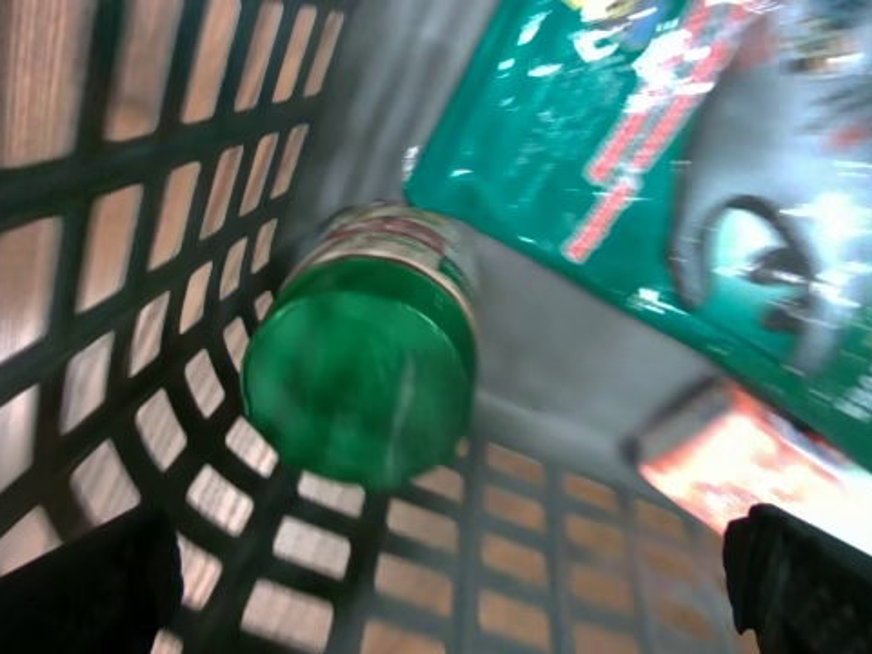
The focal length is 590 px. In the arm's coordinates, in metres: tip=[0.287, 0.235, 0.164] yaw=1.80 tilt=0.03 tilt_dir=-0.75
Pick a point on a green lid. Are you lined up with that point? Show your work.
Green lid: at (360, 355)
Where the gripper would land: (465, 325)
Error right in the image ≈ -0.027 m
Error up in the image ≈ -0.003 m
Image right, in the arm's axes = (cos(yaw), sin(yaw)) = (cos(1.80), sin(1.80)) = (-0.227, 0.974)
Image up, in the arm's axes = (-sin(yaw), cos(yaw)) = (-0.974, -0.227)
Move = error right × image right + error up × image up = -0.027 × (-0.227, 0.974) + (-0.003) × (-0.974, -0.227) = (0.009, -0.026) m
New position = tip + move = (0.287, 0.235) + (0.009, -0.026) = (0.296, 0.209) m
Length of the move = √(0.009² + (-0.026)²) = 0.028 m
Lined up (within 0.02 m)? 0.028 ≥ 0.02, so no
